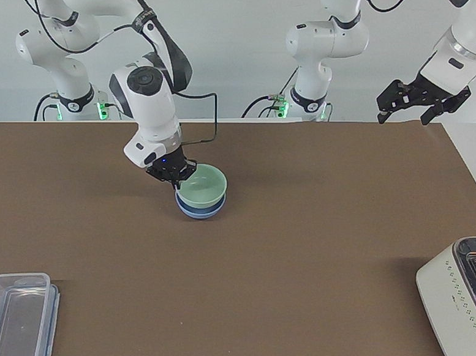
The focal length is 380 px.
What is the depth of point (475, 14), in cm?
52.9
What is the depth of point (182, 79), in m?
0.804
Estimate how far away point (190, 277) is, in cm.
93.0
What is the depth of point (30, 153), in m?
1.153
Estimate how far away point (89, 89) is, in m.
1.278
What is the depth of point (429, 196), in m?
1.089
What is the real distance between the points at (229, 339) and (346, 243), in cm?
40.4
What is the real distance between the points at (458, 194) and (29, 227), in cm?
121.8
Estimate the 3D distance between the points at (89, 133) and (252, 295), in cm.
71.4
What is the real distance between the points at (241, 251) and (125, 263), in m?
0.296
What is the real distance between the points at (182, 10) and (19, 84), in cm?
88.4
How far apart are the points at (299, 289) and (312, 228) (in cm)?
18.3
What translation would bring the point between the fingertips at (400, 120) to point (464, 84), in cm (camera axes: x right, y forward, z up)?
-2.1, -20.7, 1.3
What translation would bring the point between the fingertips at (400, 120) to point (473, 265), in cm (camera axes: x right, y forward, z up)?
15.3, 0.8, -29.6
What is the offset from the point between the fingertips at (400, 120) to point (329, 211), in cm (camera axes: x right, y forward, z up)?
-4.0, 28.8, -19.6
